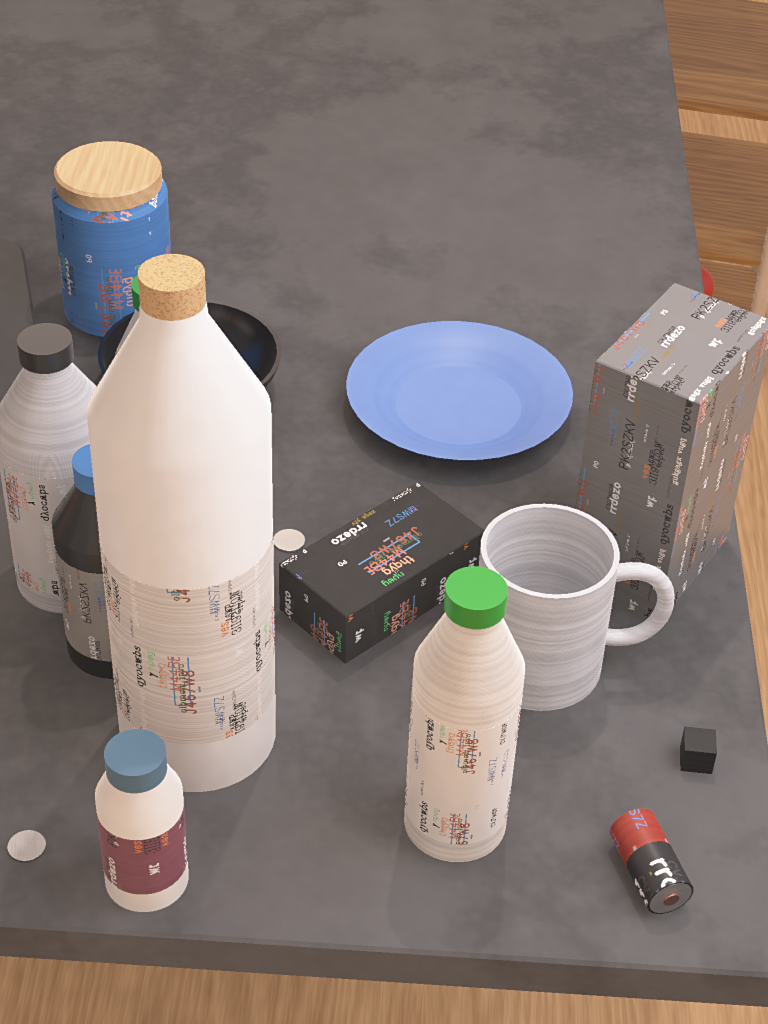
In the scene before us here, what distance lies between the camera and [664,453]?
0.992m

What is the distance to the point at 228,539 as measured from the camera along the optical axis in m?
0.849

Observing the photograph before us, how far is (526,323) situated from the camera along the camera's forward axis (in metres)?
1.304

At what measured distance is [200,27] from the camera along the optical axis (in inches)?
64.71

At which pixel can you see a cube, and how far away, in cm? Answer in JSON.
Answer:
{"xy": [698, 750], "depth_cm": 97.5}

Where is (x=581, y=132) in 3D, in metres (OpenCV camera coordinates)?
(0.171, -0.328, 1.519)

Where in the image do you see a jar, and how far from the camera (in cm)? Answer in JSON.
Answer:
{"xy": [107, 228], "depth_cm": 120.4}

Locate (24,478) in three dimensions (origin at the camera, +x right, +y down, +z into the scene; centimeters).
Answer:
(-20.4, -1.9, 99.6)

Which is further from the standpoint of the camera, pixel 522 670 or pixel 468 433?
pixel 468 433

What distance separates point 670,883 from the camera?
89.6cm

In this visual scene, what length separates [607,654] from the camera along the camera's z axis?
1052 millimetres

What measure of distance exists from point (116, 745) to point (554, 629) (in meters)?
0.258

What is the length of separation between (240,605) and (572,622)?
197 millimetres

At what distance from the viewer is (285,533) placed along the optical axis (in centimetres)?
112.0

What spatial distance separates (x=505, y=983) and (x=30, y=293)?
25.62 inches

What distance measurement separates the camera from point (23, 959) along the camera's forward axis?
1.617 meters

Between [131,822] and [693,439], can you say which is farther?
[693,439]

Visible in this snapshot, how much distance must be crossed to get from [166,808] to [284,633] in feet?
0.698
